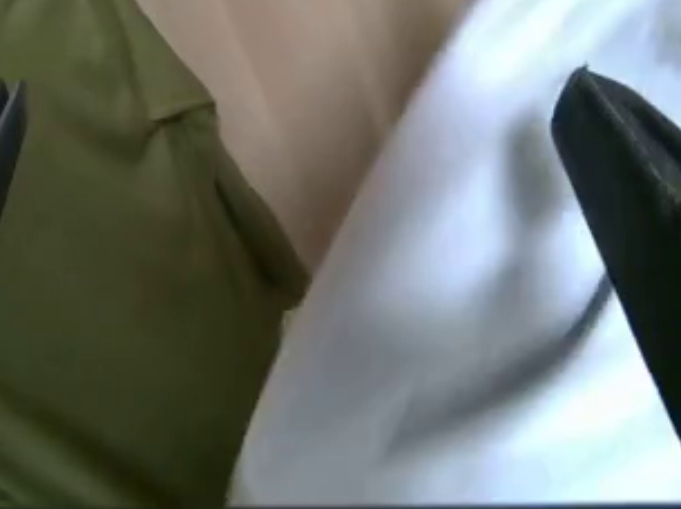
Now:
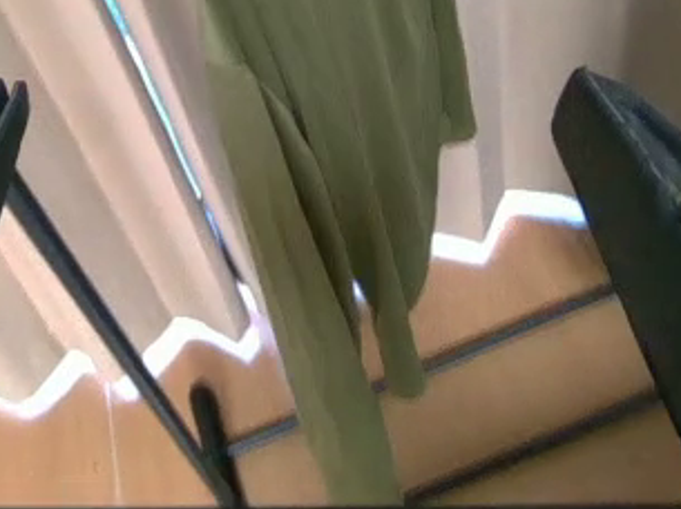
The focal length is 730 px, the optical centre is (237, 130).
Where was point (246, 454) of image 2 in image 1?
out of view
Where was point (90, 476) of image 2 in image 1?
out of view
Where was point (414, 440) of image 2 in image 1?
out of view
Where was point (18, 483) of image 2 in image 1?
out of view
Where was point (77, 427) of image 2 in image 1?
out of view
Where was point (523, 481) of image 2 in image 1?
out of view
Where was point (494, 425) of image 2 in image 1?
out of view
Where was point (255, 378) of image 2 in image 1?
out of view
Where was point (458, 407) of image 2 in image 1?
out of view
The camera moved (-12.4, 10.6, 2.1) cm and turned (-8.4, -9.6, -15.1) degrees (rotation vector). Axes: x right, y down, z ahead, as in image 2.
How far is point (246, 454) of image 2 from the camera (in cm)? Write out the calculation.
Same point in image 1: out of view, so can't triangulate
Depth ≈ 107.0 cm
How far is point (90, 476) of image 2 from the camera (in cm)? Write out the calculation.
Same point in image 1: out of view, so can't triangulate
Depth ≈ 109.4 cm
